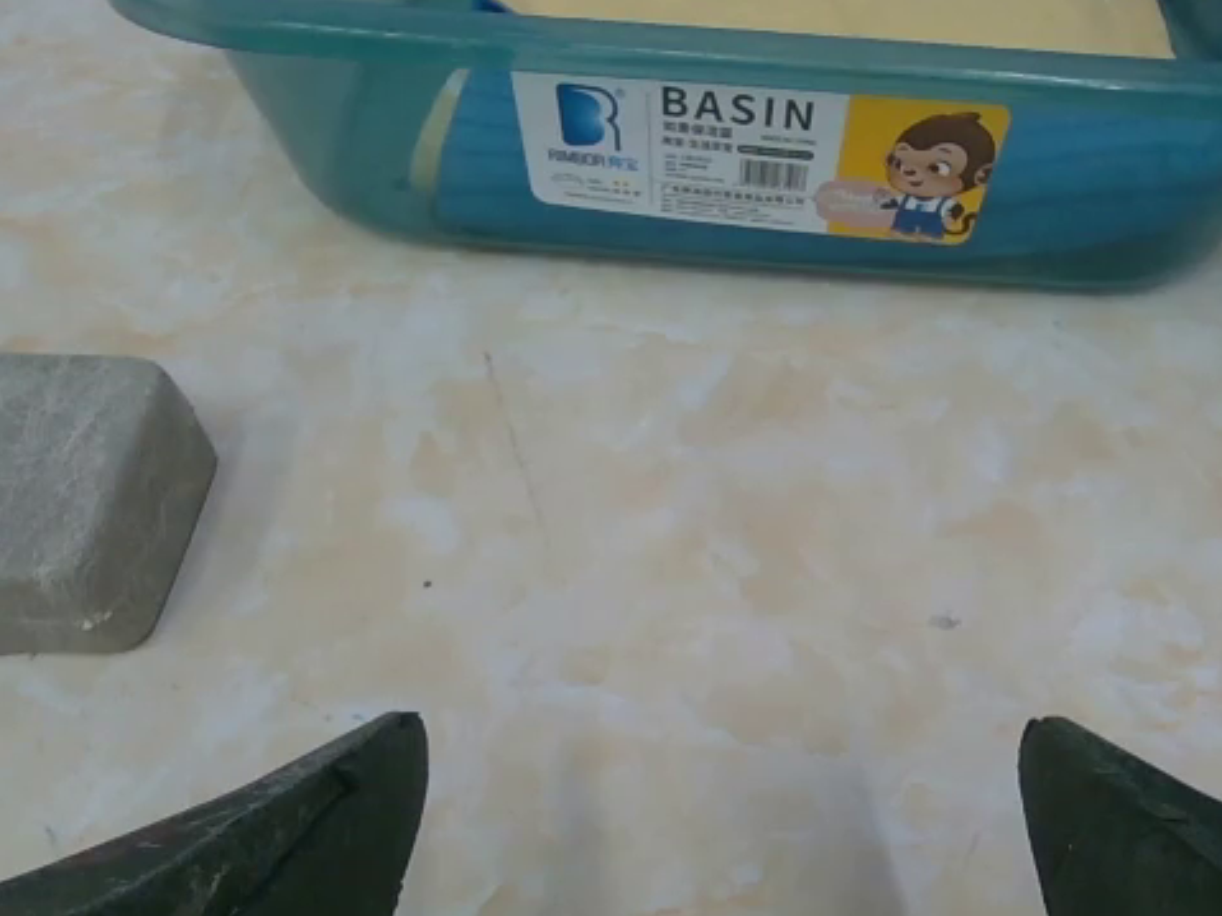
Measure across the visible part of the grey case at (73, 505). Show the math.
Real span ≈ 7.0 cm
Opposite edges: (73, 358), (73, 651)
Apparent span = 651 − 358 = 293 px
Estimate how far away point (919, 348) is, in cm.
29.6
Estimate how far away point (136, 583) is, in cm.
22.7
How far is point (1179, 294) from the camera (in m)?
0.313
